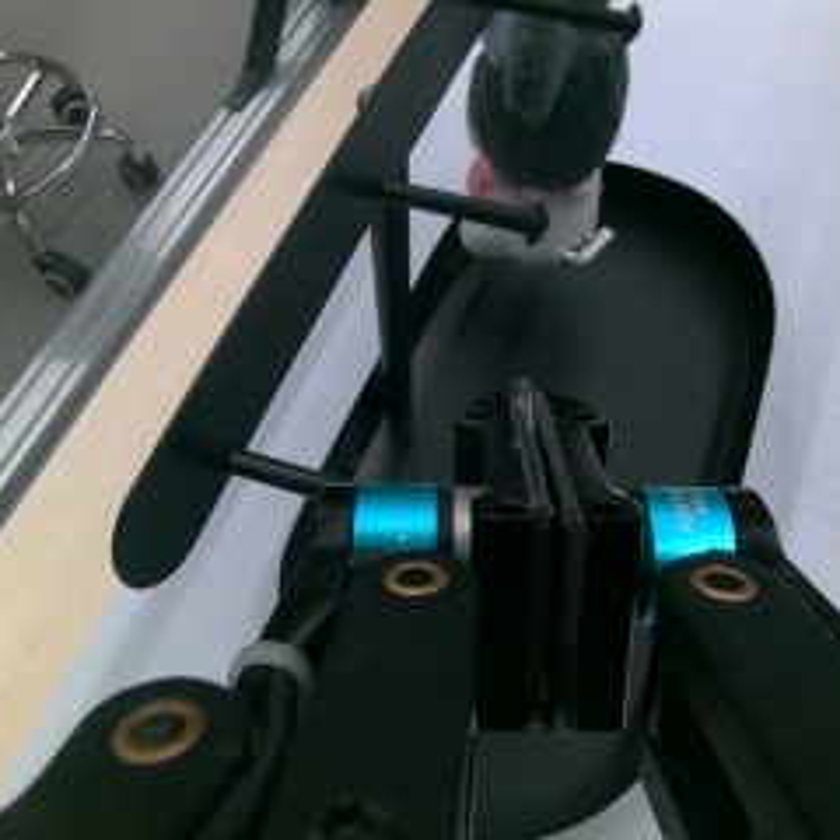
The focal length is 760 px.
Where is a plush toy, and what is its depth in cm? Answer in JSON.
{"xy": [547, 92], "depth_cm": 24.6}
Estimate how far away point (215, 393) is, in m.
0.133
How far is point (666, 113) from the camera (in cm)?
41.4
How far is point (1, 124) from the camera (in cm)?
108.8
